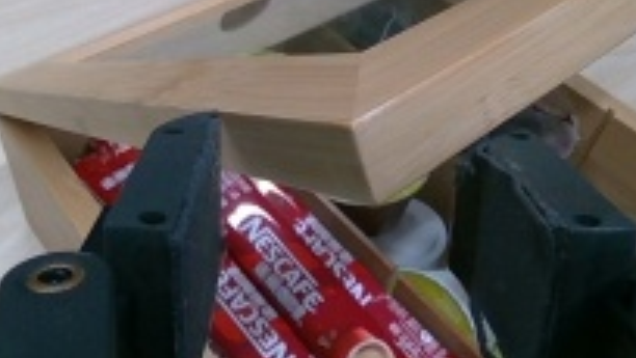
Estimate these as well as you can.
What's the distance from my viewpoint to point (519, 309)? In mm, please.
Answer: 79 mm.
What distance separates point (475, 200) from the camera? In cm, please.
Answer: 8.7 cm.
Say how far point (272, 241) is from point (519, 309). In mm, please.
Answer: 160 mm.
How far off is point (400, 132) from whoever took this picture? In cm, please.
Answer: 8.8 cm.
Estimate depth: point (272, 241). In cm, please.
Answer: 23.4 cm.
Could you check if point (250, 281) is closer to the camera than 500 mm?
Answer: Yes.
